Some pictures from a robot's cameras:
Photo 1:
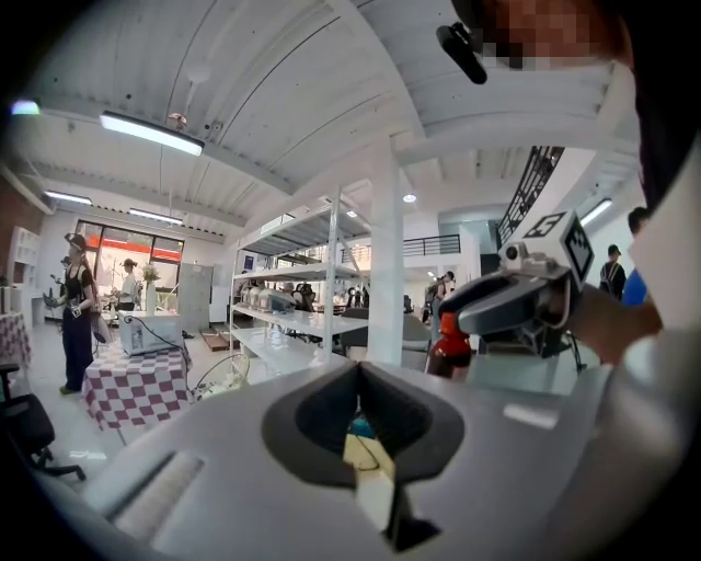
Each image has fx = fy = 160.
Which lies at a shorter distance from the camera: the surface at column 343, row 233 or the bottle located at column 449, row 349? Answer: The bottle located at column 449, row 349.
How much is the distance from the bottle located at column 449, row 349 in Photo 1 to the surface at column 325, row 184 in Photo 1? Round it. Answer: Roughly 2.2 meters.
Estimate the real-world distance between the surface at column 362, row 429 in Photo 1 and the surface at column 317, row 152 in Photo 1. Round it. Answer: Roughly 2.8 meters.
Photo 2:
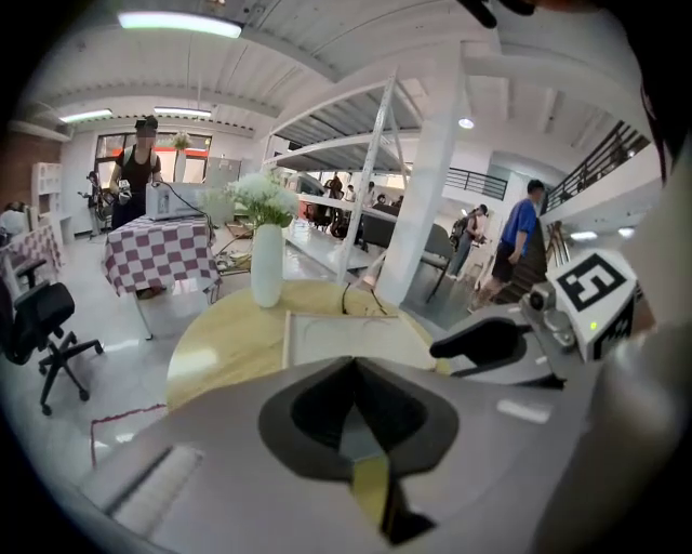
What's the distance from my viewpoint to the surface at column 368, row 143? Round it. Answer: Roughly 0.8 meters.
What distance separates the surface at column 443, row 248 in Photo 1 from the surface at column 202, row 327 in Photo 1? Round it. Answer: Roughly 9.0 meters.
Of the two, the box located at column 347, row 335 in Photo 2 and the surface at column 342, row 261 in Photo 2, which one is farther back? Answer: The surface at column 342, row 261 in Photo 2.
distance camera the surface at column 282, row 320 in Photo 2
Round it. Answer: Roughly 0.3 meters.
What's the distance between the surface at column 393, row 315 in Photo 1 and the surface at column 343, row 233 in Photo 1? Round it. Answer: Roughly 0.9 meters.
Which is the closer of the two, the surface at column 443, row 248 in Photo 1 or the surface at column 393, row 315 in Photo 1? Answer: The surface at column 393, row 315 in Photo 1.
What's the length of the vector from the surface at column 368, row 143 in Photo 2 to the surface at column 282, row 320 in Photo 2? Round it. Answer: Roughly 1.0 meters.
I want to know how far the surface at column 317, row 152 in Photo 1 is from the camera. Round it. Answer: Roughly 1.7 meters.
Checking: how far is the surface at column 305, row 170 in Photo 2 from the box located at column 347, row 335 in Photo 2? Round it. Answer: Roughly 2.5 meters.
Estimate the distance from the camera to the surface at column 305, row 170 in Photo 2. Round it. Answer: Roughly 2.0 meters.
